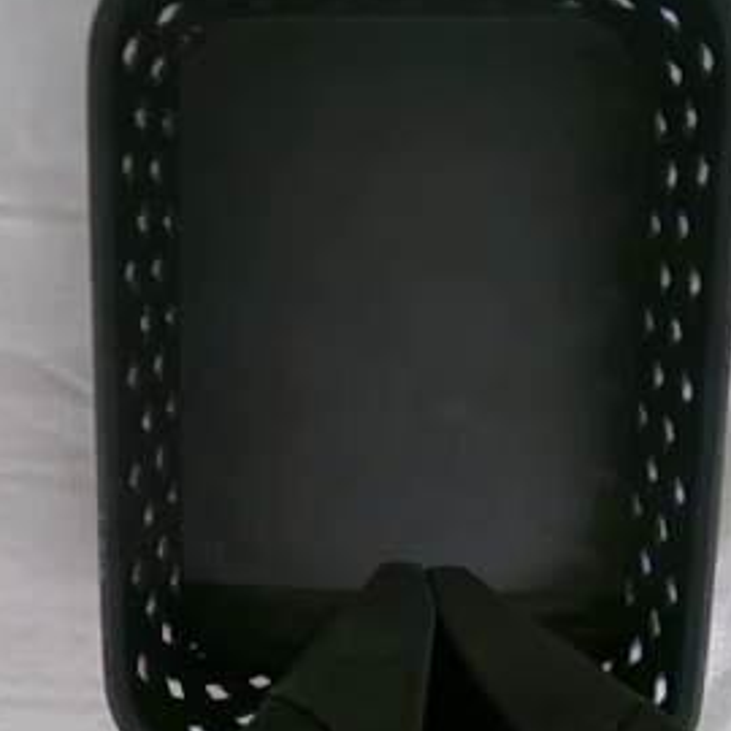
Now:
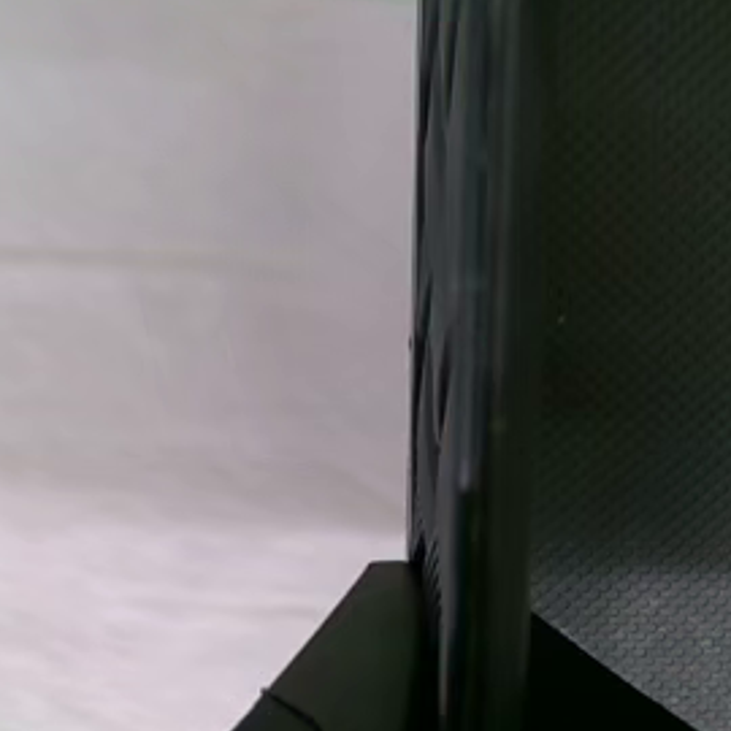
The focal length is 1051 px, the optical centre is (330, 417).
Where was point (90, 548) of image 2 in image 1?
out of view
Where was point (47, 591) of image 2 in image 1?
out of view
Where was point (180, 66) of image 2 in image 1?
out of view
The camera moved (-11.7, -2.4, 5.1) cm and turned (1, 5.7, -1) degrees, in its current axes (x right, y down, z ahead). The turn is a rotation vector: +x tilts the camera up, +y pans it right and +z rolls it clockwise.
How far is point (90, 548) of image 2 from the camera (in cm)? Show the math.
Same point in image 1: out of view, so can't triangulate
Depth ≈ 23.9 cm
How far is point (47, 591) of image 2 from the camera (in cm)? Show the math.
Same point in image 1: out of view, so can't triangulate
Depth ≈ 24.1 cm
